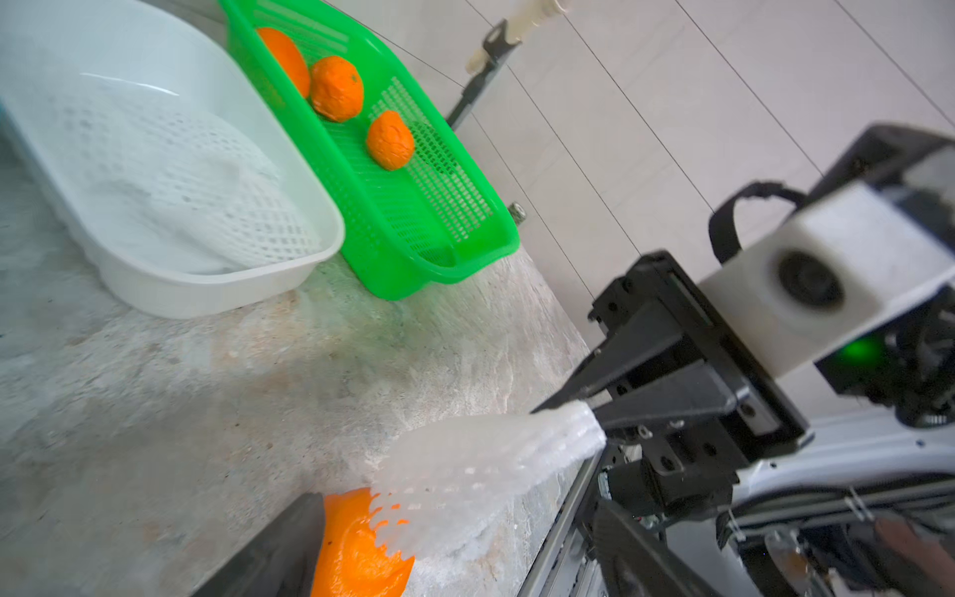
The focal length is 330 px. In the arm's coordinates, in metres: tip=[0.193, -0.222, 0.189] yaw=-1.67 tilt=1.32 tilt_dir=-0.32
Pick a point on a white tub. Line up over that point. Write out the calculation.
White tub: at (127, 42)
Where the gripper would land: (271, 583)
Offset right in the picture ≈ -0.247 m
Offset up in the picture ≈ 0.314 m
Picture right, in the arm's axes = (cos(yaw), sin(yaw)) = (cos(-1.67), sin(-1.67)) = (-0.099, -0.995)
Picture up, in the arm's axes = (-sin(yaw), cos(yaw)) = (0.995, -0.099)
Move = offset right × picture right + offset up × picture up = -0.247 × (-0.099, -0.995) + 0.314 × (0.995, -0.099) = (0.337, 0.215) m
Goal = tip + move = (0.193, -0.222) + (0.337, 0.215) = (0.530, -0.007) m
Distance to move = √(0.337² + 0.215²) = 0.400 m
Lined up before the move (within 0.02 m)? 0.400 ≥ 0.02, so no
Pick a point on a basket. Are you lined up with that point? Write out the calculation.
Basket: at (429, 225)
Where the gripper would land: (271, 583)
Offset right in the picture ≈ 0.066 m
Offset up in the picture ≈ 0.404 m
Picture right, in the arm's axes = (cos(yaw), sin(yaw)) = (cos(-1.67), sin(-1.67)) = (-0.099, -0.995)
Picture up, in the arm's axes = (-sin(yaw), cos(yaw)) = (0.995, -0.099)
Move = offset right × picture right + offset up × picture up = 0.066 × (-0.099, -0.995) + 0.404 × (0.995, -0.099) = (0.395, -0.106) m
Goal = tip + move = (0.193, -0.222) + (0.395, -0.106) = (0.588, -0.328) m
Distance to move = √(0.395² + (-0.106)²) = 0.409 m
Lined up (within 0.02 m)? 0.409 ≥ 0.02, so no
